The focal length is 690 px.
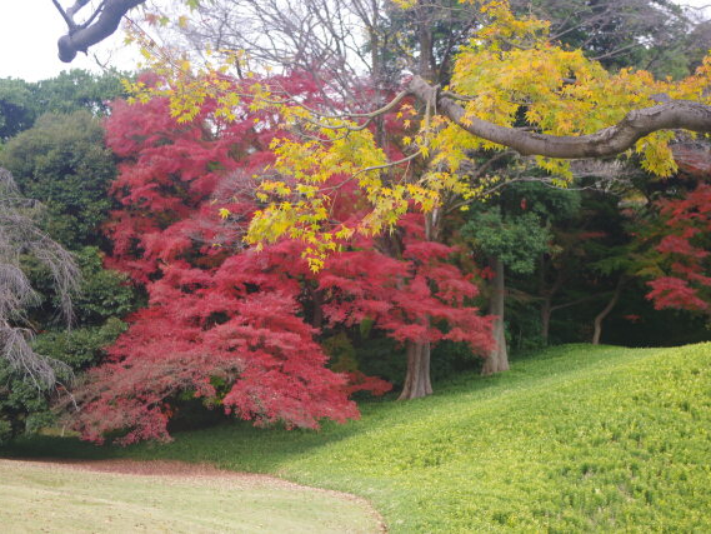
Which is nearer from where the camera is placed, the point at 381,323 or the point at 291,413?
the point at 291,413

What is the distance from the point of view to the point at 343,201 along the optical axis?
1483cm

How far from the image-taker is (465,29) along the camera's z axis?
15927 mm

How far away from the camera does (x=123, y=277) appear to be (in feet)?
49.2

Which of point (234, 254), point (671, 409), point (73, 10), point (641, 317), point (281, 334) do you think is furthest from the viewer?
point (641, 317)

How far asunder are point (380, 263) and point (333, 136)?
7.45m

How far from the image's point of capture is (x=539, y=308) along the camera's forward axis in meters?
23.4

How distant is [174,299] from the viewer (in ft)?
44.9

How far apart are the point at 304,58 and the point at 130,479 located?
957 centimetres

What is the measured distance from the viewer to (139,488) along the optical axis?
943 centimetres

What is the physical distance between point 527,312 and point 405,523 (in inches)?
615

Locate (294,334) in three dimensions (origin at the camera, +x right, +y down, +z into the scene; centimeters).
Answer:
(-112, 123, 1270)

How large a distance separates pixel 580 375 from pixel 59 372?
32.4 ft

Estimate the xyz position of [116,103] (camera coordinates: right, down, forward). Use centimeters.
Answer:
(-577, -396, 1694)

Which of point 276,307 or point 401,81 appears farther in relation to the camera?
point 401,81

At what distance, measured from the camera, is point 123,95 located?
21.2m

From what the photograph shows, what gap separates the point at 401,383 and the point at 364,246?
5.69 meters

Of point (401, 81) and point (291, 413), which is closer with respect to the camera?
point (291, 413)

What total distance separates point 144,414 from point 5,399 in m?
2.56

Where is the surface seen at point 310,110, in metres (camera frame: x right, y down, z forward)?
(-0.45, -1.58, 7.02)

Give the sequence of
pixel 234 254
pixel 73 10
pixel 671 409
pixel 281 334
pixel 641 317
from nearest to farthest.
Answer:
pixel 73 10 → pixel 671 409 → pixel 281 334 → pixel 234 254 → pixel 641 317

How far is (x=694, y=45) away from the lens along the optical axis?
16988 millimetres

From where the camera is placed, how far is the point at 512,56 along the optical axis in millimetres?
6983
